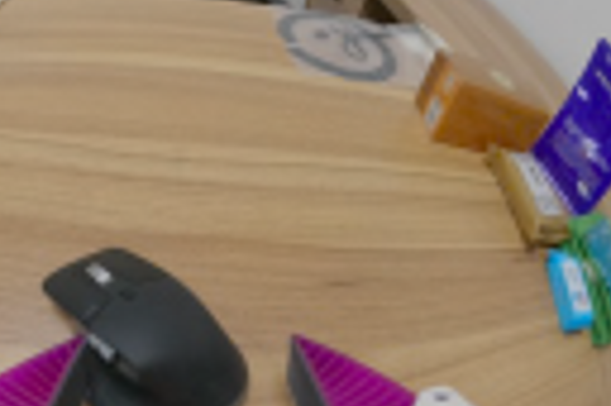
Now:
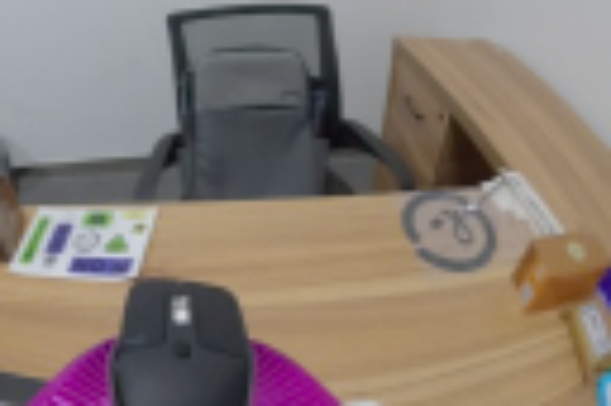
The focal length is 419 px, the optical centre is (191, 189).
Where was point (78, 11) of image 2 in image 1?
out of view
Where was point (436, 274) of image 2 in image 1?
[312, 72]
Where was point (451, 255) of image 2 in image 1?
[334, 61]
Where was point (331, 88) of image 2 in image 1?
out of view
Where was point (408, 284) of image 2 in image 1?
[271, 70]
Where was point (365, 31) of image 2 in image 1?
out of view
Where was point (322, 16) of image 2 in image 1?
out of view
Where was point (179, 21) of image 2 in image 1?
out of view
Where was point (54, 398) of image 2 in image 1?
on the gripper
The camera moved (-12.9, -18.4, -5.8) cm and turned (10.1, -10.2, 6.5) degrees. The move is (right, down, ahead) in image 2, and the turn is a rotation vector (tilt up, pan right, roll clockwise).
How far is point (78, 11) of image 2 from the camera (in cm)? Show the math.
Same point in image 1: out of view, so can't triangulate
Depth ~ 152.8 cm
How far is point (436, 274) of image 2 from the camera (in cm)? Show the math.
Same point in image 1: (312, 72)
Lens distortion: too large to triangulate
Depth ~ 47.8 cm
